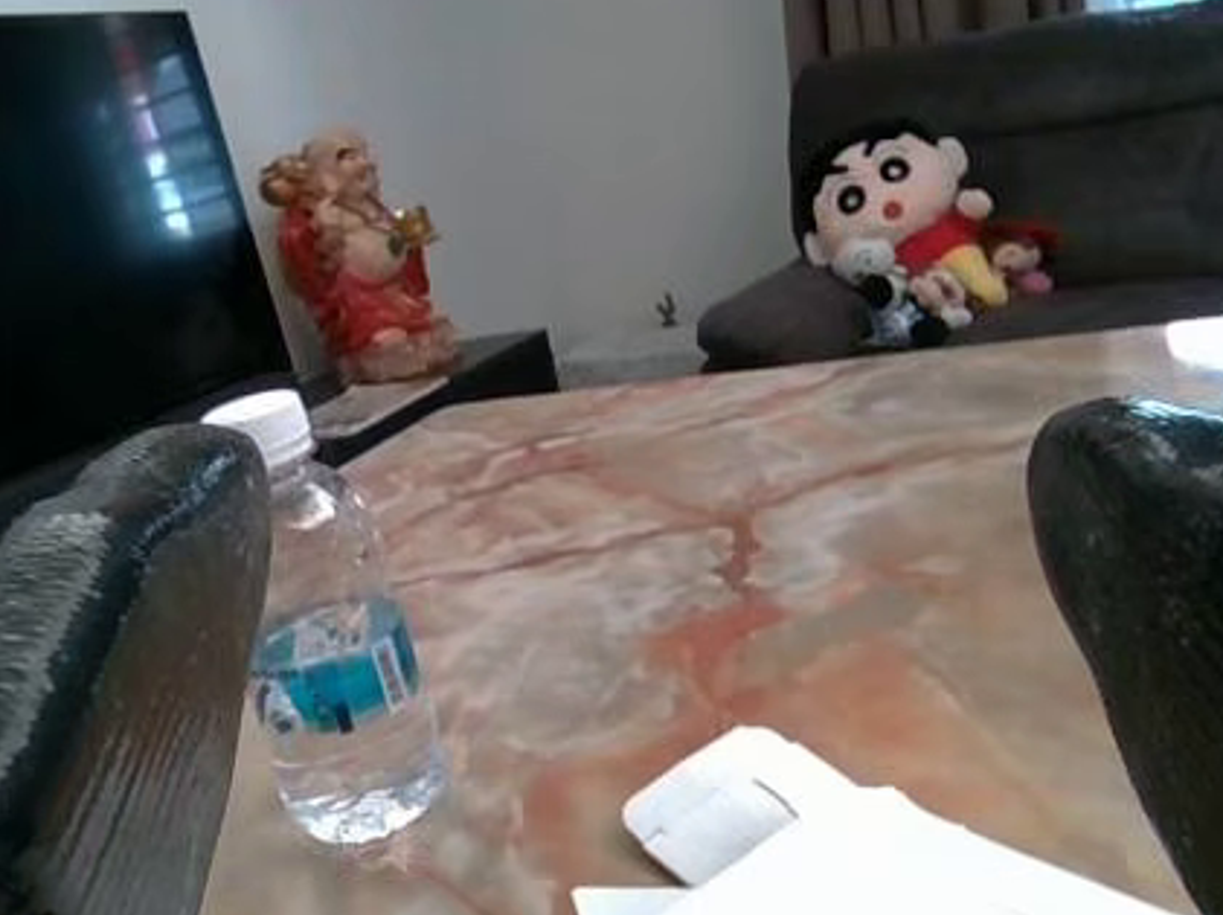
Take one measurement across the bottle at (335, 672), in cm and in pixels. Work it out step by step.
Actual size ≈ 13.4 cm
Opposite edges: (266, 394), (376, 836)
Size in the image = √((376 - 266)² + (836 - 394)²) = 455 px
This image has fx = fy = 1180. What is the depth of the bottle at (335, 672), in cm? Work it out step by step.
Depth = focal length · actual size / size in the image = 1180 · 13.4 / 455 = 34.8 cm
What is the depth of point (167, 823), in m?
0.072
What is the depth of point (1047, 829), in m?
0.286
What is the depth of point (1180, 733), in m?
0.079
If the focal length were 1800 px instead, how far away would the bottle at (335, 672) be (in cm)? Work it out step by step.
Depth = focal length · actual size / size in the image = 1800 · 13.4 / 455 = 53.0 cm
